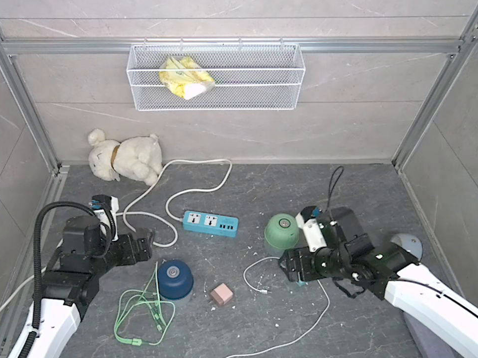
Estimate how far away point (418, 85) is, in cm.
104.7
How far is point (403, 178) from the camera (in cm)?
126.8
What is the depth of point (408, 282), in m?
0.506
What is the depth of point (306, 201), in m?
1.131
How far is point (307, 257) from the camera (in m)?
0.720
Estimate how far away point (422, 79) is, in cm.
102.7
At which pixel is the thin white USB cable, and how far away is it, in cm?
(321, 285), 94.6 cm
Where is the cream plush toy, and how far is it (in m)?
(143, 163), 1.107 m
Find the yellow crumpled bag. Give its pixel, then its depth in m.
(184, 76), 0.865 m
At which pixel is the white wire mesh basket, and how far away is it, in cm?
(245, 72), 92.8 cm
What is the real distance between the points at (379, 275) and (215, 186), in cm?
67.2
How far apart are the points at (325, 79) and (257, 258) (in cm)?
54.5
